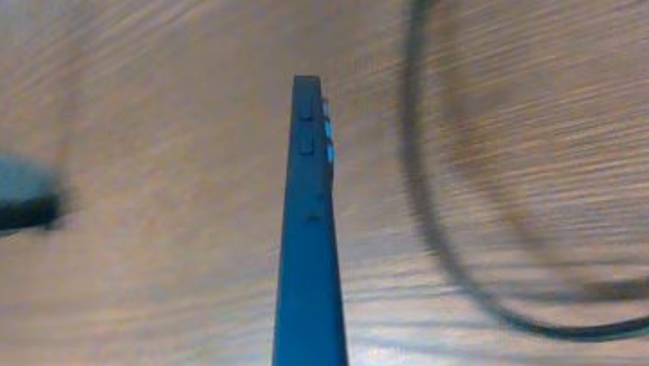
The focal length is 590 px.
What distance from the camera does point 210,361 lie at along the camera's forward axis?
299 millimetres

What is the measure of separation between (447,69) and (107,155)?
228 mm

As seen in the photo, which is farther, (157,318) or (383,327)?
(157,318)

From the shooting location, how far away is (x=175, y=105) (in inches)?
12.01

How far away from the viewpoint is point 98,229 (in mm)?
363

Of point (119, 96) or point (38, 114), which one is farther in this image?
point (38, 114)

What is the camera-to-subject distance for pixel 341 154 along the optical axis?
0.237m

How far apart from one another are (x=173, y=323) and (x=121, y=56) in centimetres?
15.3

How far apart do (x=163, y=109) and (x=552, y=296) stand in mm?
216

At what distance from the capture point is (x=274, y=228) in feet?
0.865

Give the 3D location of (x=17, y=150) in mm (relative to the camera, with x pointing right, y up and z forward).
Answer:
(-229, 24, 433)

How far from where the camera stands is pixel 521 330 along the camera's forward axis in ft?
0.631

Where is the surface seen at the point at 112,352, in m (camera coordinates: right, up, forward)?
(-0.133, -0.106, 0.360)

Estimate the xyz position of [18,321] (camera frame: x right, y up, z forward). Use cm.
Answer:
(-24.0, -10.9, 45.1)

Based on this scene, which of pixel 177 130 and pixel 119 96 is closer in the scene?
pixel 177 130

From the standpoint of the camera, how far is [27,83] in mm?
413

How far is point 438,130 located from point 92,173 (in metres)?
0.241

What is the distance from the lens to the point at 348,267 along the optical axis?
0.779 feet

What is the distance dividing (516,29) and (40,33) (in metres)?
0.331

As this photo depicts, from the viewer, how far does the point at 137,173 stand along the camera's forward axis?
0.331 m

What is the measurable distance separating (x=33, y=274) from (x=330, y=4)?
32.3 cm

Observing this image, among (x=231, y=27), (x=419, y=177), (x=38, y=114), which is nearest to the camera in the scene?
(x=419, y=177)

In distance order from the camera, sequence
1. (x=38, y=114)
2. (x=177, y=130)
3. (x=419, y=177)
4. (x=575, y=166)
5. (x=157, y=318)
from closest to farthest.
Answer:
(x=575, y=166) < (x=419, y=177) < (x=177, y=130) < (x=157, y=318) < (x=38, y=114)
